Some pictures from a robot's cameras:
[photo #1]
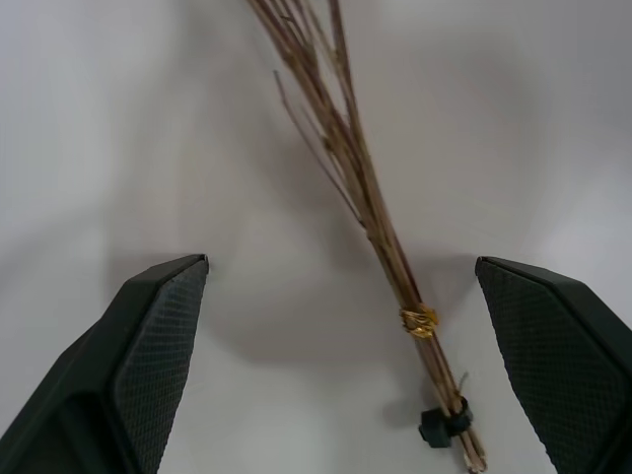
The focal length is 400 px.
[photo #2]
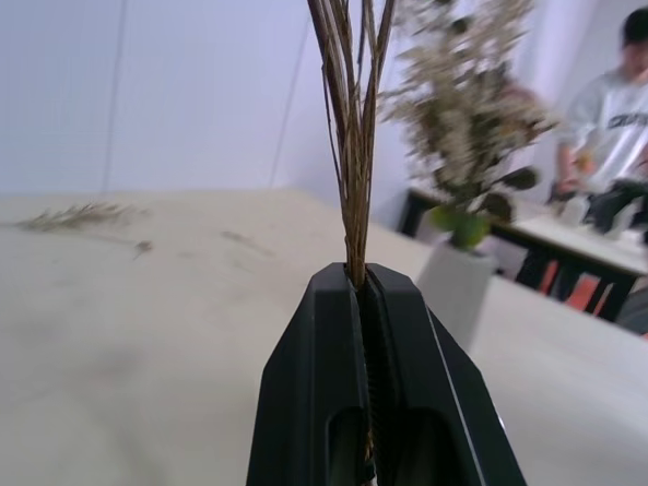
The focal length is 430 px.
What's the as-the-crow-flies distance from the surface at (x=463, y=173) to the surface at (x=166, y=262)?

32.5 centimeters or so.

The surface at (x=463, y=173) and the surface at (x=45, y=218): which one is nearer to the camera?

The surface at (x=463, y=173) is closest.

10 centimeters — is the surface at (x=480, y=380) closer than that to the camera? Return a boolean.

True

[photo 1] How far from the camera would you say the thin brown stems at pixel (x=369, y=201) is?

9.7 centimeters from the camera.

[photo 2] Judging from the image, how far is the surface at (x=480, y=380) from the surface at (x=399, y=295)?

Somewhere around 2.0 centimeters.

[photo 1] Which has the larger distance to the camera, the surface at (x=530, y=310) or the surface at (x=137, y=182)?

That would be the surface at (x=137, y=182).

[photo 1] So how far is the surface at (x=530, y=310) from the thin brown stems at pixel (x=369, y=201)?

I get 4.2 centimeters.

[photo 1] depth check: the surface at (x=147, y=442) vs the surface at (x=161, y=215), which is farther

Probably the surface at (x=161, y=215).

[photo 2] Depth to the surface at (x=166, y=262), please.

Its depth is about 46.7 centimeters.

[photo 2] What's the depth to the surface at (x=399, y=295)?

It's roughly 7.8 centimeters from the lens.

